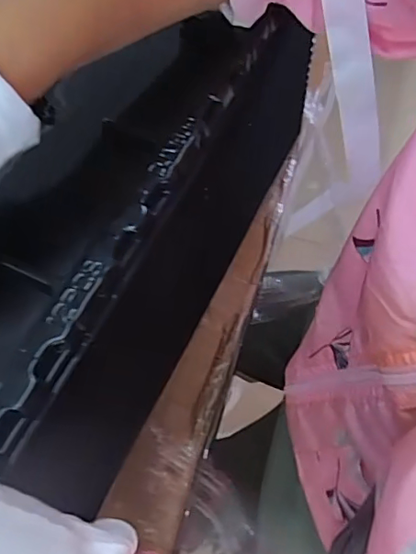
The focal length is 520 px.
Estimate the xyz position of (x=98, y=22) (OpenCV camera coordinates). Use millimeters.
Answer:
(-41, -98, 198)

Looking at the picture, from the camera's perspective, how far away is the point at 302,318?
599 mm

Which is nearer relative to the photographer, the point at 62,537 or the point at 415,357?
the point at 62,537

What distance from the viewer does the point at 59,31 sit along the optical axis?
189 mm

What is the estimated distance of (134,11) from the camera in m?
0.21

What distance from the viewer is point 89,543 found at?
0.18 metres

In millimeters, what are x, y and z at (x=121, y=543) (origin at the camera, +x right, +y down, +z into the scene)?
(-29, 91, 186)

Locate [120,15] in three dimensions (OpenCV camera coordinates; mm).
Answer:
(-34, -104, 204)

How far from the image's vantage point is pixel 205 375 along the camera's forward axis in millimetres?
366

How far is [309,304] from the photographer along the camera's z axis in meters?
0.59

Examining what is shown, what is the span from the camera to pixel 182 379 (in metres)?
0.37

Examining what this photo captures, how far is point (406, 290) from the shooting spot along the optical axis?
25.7 centimetres

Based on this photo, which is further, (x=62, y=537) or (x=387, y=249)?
(x=387, y=249)

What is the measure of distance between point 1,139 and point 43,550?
13.5cm

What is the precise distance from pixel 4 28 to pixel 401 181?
178mm

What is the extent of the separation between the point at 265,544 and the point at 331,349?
0.690 ft

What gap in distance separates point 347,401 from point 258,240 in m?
0.14

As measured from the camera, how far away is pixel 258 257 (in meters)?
0.41

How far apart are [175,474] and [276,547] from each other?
0.682 ft

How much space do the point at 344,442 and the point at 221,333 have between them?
0.13 m
